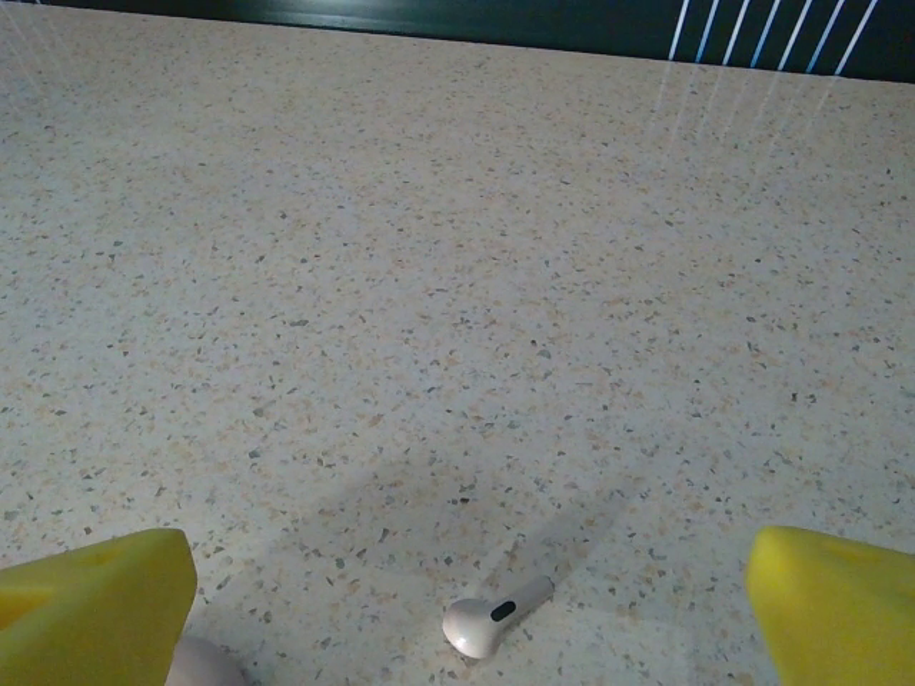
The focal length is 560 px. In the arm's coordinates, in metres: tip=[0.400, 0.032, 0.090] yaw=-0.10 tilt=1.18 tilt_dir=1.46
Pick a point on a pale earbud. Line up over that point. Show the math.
Pale earbud: at (493, 616)
Going straight down, the gripper lands at: (462, 656)
Gap right in the picture ≈ 0.009 m
Gap up in the picture ≈ 0.008 m
Picture right, in the arm's axes = (cos(yaw), sin(yaw)) = (cos(-0.10), sin(-0.10)) = (0.995, -0.100)
Picture up, in the arm's axes = (-sin(yaw), cos(yaw)) = (0.100, 0.995)
Move = gap right × picture right + gap up × picture up = 0.009 × (0.995, -0.100) + 0.008 × (0.100, 0.995) = (0.010, 0.007) m
Target = tip + move = (0.400, 0.032) + (0.010, 0.007) = (0.410, 0.039) m
Distance to move = √(0.010² + 0.007²) = 0.012 m
Lined up already (within 0.02 m)? 0.012 < 0.02, so yes
